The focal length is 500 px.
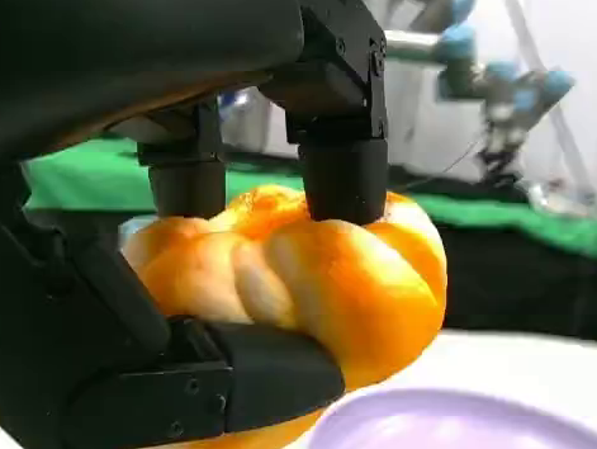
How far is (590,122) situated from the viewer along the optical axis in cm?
171.2

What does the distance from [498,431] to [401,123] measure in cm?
167.0

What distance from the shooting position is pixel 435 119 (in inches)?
72.25

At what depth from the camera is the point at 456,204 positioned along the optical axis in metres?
0.882

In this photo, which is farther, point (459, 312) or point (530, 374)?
point (459, 312)

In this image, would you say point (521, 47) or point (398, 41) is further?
point (521, 47)

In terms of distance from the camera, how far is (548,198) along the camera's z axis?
3.398 feet

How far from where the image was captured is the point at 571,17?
5.473 feet

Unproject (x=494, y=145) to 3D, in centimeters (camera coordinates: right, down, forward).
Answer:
(45.9, -18.6, 114.4)

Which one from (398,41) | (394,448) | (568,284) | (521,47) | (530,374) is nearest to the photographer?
(394,448)

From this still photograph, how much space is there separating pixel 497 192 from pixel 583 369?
0.683m

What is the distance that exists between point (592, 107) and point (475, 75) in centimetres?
87.8

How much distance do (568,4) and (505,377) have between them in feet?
5.603

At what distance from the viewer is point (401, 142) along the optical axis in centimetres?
187.6

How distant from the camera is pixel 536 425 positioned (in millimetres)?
298

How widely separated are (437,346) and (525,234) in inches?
13.35

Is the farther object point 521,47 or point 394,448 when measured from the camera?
point 521,47

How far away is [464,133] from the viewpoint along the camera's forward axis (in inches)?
71.01

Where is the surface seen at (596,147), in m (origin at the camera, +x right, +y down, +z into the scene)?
(1.055, -0.272, 1.716)

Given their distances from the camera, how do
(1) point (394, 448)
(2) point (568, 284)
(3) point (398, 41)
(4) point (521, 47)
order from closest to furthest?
1. (1) point (394, 448)
2. (2) point (568, 284)
3. (3) point (398, 41)
4. (4) point (521, 47)

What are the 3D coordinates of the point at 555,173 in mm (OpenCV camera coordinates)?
(911, -182, 1730)

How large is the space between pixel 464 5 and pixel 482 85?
11.57 inches

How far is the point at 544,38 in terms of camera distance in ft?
5.576
